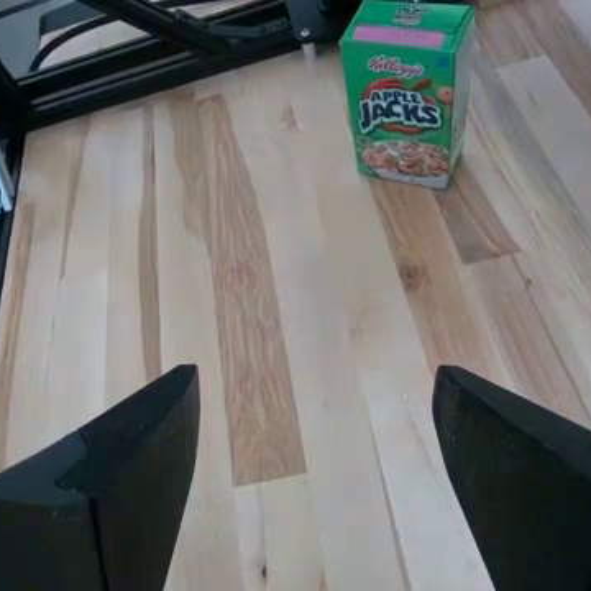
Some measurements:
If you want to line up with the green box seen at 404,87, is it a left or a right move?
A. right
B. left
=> A
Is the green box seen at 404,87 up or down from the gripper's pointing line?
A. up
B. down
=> A
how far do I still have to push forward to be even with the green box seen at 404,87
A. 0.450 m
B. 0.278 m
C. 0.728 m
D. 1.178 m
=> B
